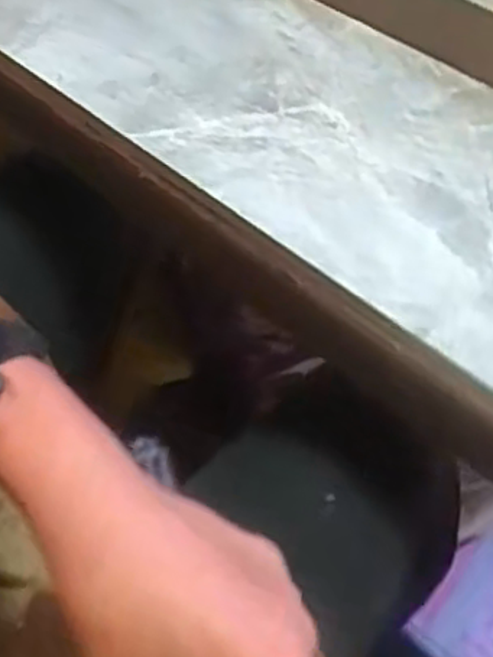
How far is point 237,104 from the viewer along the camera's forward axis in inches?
17.97

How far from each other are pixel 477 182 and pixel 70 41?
23.2cm

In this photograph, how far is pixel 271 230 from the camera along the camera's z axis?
1.374 feet

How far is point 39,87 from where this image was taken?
458mm

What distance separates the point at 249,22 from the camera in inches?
19.50

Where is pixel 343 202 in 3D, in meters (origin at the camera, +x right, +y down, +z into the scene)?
(0.047, -0.062, 0.434)

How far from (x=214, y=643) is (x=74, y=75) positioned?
0.28m

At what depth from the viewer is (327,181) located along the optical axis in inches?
17.32

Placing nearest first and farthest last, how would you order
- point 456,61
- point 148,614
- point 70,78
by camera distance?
point 148,614
point 70,78
point 456,61

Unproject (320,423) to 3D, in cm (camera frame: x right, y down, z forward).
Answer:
(3.9, 4.9, 50.3)

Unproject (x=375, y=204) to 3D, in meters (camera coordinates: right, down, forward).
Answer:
(0.063, -0.062, 0.439)

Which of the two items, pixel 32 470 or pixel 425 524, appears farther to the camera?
pixel 425 524

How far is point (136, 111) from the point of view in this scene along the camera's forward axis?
44.8cm

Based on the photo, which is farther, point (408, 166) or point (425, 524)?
point (425, 524)

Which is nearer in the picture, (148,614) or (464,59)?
(148,614)

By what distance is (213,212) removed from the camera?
0.43 meters

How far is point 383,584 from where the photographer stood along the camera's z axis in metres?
0.55

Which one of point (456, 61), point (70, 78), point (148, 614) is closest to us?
point (148, 614)

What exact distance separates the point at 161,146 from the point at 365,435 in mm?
189

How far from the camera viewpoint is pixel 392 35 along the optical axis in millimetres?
508

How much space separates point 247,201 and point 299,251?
36mm

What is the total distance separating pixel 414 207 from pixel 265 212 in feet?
0.25

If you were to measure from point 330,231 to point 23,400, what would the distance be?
17.0 cm
